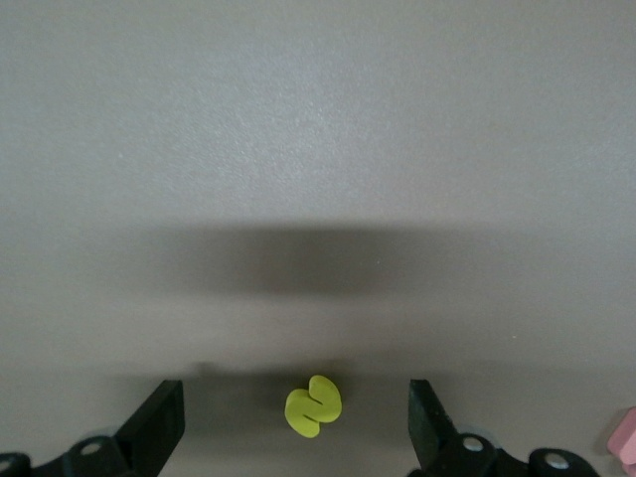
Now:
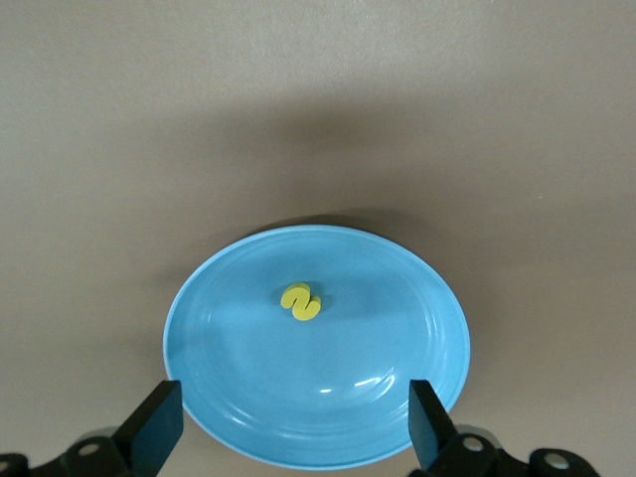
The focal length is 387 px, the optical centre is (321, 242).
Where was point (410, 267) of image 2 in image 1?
out of view
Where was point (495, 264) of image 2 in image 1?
out of view
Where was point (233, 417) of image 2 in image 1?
out of view
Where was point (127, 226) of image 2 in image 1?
out of view
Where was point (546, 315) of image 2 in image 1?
out of view
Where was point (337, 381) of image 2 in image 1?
out of view
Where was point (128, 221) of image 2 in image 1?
out of view
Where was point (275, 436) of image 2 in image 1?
out of view
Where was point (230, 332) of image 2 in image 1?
out of view
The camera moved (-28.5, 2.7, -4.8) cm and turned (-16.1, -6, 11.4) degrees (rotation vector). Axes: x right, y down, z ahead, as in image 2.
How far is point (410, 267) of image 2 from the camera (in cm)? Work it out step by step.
Match in image 1: out of view, so can't triangulate
Depth ≈ 22.7 cm
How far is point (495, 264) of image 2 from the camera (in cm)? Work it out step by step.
Match in image 1: out of view, so can't triangulate
Depth ≈ 24.6 cm
